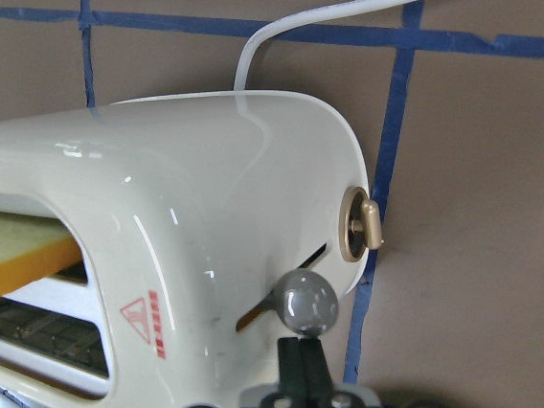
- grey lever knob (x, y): (306, 304)
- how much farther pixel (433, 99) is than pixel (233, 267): 8.5 centimetres
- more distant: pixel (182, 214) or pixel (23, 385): pixel (23, 385)
